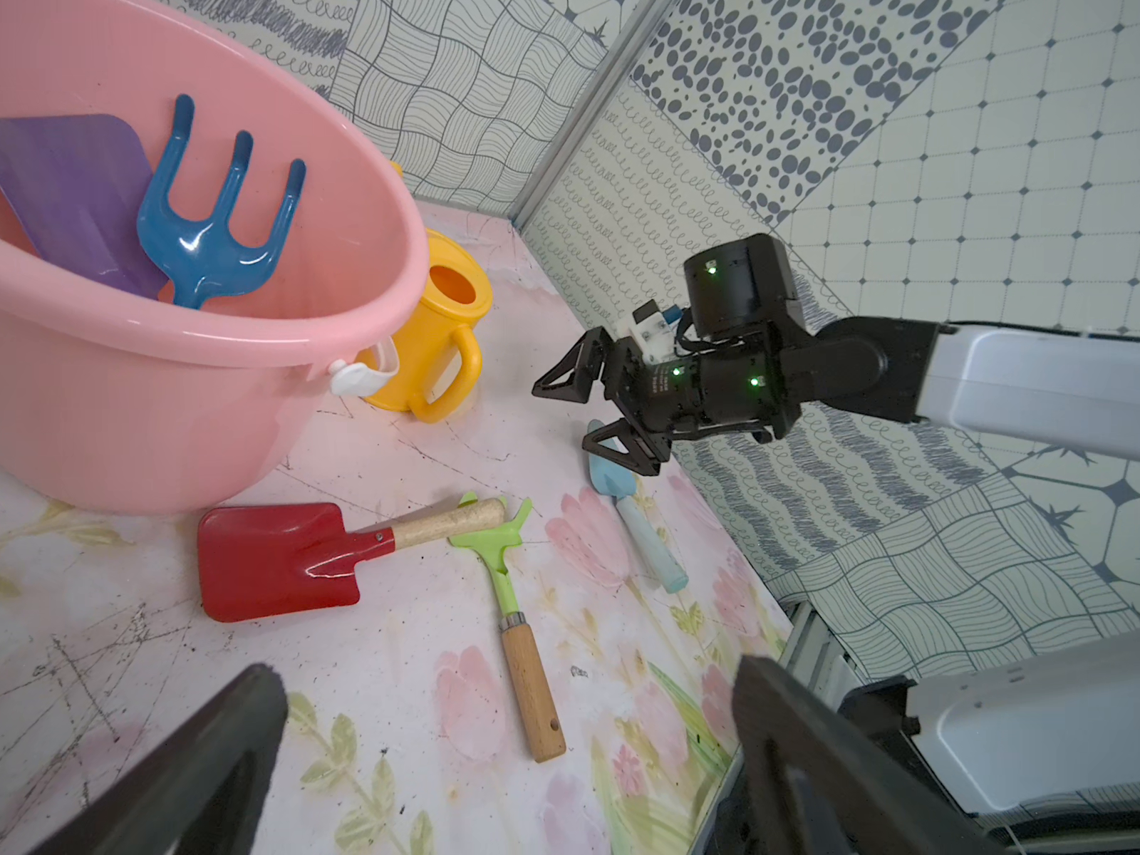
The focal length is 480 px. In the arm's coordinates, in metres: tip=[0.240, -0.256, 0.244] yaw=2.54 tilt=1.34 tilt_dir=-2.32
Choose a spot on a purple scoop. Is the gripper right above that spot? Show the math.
Purple scoop: pixel (64, 192)
Going straight down, the gripper lands at: (262, 853)
Gap right in the picture ≈ -0.202 m
Gap up in the picture ≈ 0.216 m
Picture right, in the arm's axes = (cos(yaw), sin(yaw)) = (cos(2.54), sin(2.54)) = (-0.824, 0.566)
Picture up, in the arm's axes = (-sin(yaw), cos(yaw)) = (-0.566, -0.824)
Move = gap right × picture right + gap up × picture up = -0.202 × (-0.824, 0.566) + 0.216 × (-0.566, -0.824) = (0.044, -0.292) m
Goal = tip + move = (0.240, -0.256) + (0.044, -0.292) = (0.284, -0.548) m
Distance to move = √(0.044² + (-0.292)²) = 0.295 m
Lined up (within 0.02 m)? 0.295 ≥ 0.02, so no
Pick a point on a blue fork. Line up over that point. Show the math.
Blue fork: pixel (211, 236)
Going straight down, the gripper lands at: (262, 853)
Gap right in the picture ≈ -0.140 m
Gap up in the picture ≈ 0.236 m
Picture right, in the arm's axes = (cos(yaw), sin(yaw)) = (cos(2.54), sin(2.54)) = (-0.824, 0.566)
Picture up, in the arm's axes = (-sin(yaw), cos(yaw)) = (-0.566, -0.824)
Move = gap right × picture right + gap up × picture up = -0.140 × (-0.824, 0.566) + 0.236 × (-0.566, -0.824) = (-0.018, -0.274) m
Goal = tip + move = (0.240, -0.256) + (-0.018, -0.274) = (0.222, -0.530) m
Distance to move = √((-0.018)² + (-0.274)²) = 0.275 m
Lined up already (within 0.02 m)? 0.275 ≥ 0.02, so no
